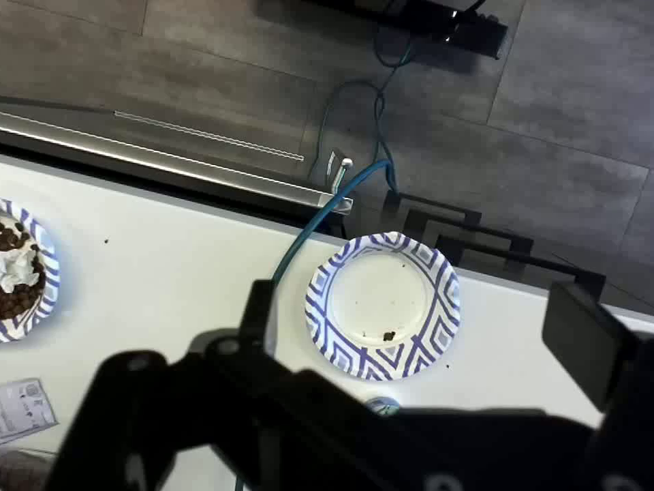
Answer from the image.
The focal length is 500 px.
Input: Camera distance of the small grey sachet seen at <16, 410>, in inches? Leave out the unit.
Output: 21
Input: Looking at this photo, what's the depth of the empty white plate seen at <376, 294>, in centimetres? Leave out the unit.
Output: 51
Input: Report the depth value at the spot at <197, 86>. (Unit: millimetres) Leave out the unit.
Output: 1294
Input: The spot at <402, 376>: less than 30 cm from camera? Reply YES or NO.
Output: NO
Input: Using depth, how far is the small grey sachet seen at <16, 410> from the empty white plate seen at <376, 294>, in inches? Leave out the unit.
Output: 16
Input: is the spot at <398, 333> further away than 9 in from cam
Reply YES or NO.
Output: YES
